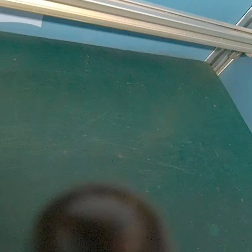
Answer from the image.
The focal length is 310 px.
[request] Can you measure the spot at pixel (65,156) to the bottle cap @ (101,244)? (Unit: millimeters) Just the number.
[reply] 100
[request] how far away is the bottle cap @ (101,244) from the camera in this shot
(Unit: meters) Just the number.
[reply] 0.311
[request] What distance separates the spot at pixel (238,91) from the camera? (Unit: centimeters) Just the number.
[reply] 68.0
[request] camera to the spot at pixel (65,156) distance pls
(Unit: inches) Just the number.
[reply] 13.7
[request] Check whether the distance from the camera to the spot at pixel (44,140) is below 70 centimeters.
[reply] yes
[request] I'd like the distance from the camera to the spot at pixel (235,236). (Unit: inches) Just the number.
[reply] 16.9
